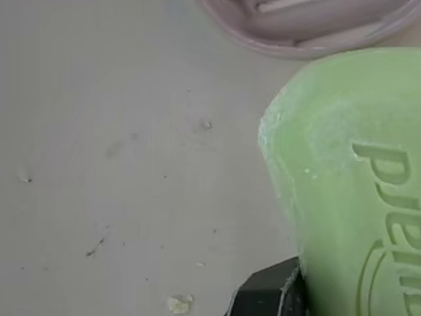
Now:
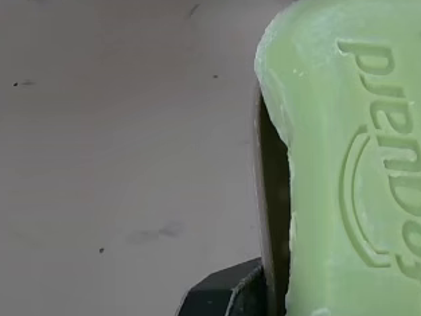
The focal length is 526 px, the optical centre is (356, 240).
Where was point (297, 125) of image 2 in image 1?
moved
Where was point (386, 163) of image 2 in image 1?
moved
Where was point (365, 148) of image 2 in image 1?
moved
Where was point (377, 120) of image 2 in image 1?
moved
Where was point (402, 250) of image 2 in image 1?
moved
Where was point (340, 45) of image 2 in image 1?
moved
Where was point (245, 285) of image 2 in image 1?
on the gripper
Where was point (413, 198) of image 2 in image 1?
moved
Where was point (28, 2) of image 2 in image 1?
out of view
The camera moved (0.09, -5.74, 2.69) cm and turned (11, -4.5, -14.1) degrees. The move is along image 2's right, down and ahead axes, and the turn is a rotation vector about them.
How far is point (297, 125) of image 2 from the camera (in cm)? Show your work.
Same point in image 1: it moved, so can't triangulate
Depth by eye ≈ 8.7 cm
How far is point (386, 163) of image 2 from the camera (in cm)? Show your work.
Same point in image 1: it moved, so can't triangulate
Depth by eye ≈ 8.1 cm
